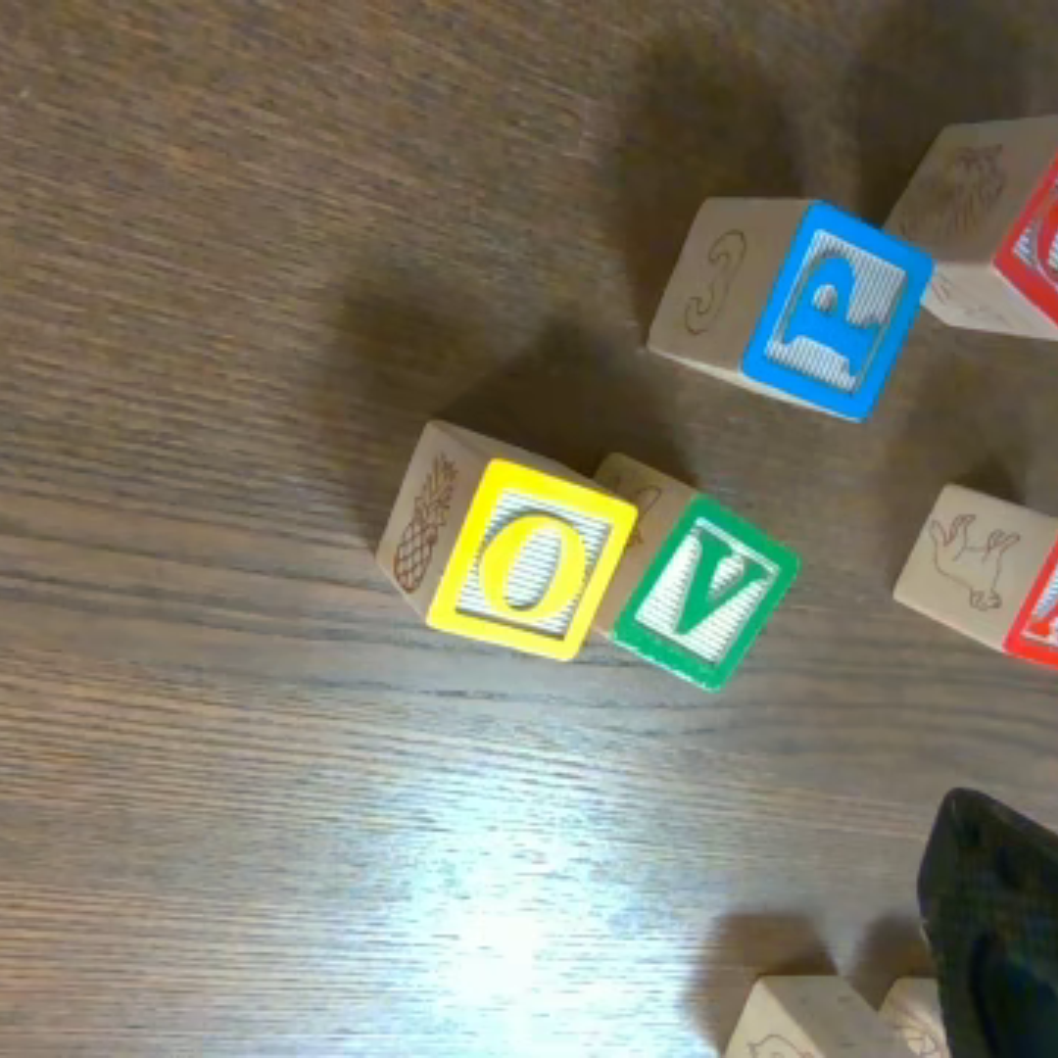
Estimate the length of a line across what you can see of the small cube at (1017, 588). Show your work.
Real size ≈ 2.9 cm
Opposite edges: (994, 647), (1046, 516)
Size in the image = √((1046 − 994)² + (647 − 516)²) = 141 px
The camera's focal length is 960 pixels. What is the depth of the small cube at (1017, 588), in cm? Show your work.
Distance = focal length × real size / size in the image = 960 × 2.9 / 141 = 19.7 cm
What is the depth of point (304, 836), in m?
0.200
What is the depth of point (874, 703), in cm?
23.6
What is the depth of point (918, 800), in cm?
25.1
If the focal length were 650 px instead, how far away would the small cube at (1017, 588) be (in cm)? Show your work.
Distance = focal length × real size / size in the image = 650 × 2.9 / 141 = 13.4 cm
